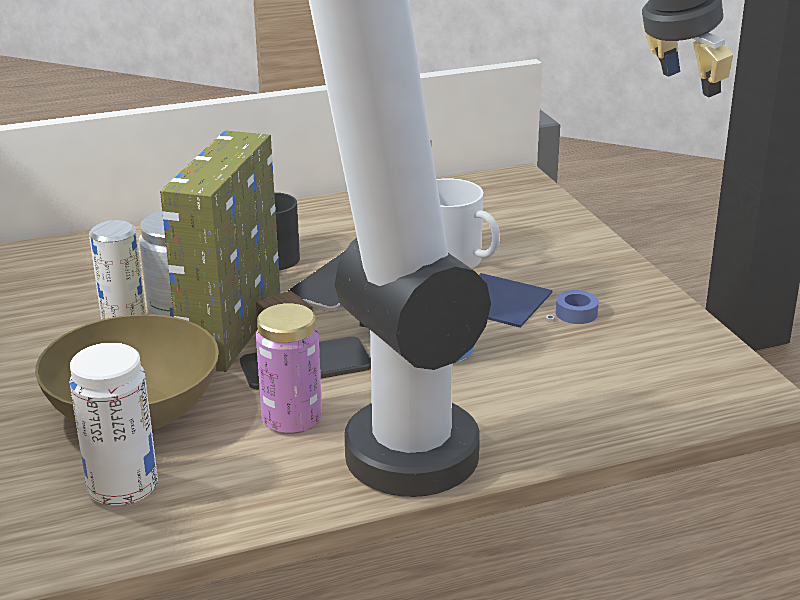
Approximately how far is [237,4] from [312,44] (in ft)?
1.527

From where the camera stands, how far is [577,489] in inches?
49.68

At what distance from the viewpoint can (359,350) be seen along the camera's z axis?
1444mm

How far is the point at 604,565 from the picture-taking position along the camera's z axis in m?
2.077

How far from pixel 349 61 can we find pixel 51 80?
3478 millimetres

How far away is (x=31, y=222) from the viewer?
5.663 feet

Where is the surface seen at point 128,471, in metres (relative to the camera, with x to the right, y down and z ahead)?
(-0.257, 0.162, 1.186)

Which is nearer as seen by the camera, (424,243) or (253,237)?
(424,243)

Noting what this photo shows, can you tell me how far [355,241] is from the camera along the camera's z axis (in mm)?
1188

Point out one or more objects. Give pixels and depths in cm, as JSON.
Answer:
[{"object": "can", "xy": [117, 269], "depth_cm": 143.9}]

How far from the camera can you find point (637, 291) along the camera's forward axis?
1.581m

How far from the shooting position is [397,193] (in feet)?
3.534

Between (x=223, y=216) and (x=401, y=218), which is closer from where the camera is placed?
(x=401, y=218)

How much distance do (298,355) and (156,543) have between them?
9.19 inches

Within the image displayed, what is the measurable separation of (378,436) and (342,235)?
545 millimetres

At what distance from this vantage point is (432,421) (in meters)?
1.212

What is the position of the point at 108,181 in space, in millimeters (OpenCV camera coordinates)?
(-404, -164, 1737)

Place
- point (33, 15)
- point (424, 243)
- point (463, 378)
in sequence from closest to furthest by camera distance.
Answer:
point (424, 243) → point (463, 378) → point (33, 15)
